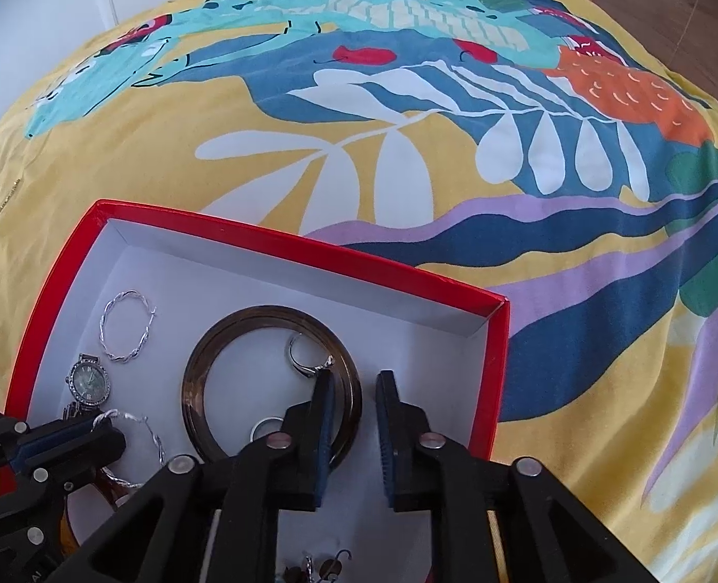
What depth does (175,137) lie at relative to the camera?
18.6cm

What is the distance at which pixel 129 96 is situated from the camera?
0.227 metres

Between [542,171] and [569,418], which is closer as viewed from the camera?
[569,418]

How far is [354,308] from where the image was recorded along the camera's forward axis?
13.6 centimetres

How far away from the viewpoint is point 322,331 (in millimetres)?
127

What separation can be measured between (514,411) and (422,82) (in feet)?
0.785

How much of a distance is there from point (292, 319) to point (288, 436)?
59 mm

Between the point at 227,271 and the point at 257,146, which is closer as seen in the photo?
the point at 227,271

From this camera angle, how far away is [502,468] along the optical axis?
69 mm

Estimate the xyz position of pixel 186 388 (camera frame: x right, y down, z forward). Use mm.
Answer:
(-73, 41, 116)

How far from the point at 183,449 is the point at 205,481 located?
0.205 feet

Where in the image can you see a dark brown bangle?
[203,360]

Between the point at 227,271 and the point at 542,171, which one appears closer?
the point at 227,271

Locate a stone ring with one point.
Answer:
(304,360)

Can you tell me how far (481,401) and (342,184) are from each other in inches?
5.06

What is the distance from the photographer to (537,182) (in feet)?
0.579

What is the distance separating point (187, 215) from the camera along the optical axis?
113mm

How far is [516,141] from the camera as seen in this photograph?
0.635ft

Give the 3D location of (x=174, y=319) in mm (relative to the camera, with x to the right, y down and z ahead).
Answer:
(-88, 13, 133)

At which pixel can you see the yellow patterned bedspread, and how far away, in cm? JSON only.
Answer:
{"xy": [399, 128], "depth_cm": 18.8}
